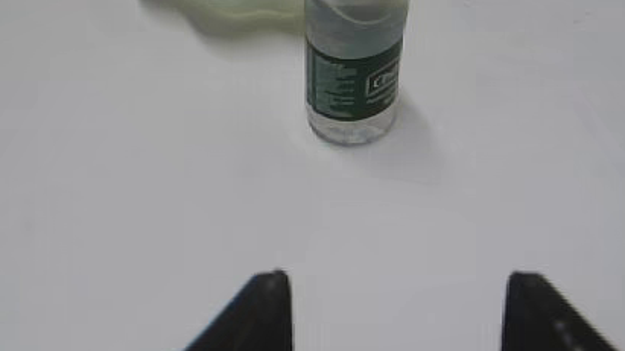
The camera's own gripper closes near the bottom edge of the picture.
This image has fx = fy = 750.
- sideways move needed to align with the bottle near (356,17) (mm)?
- 16 millimetres to the left.
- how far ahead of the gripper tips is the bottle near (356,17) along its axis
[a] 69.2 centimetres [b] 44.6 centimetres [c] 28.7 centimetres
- [c]
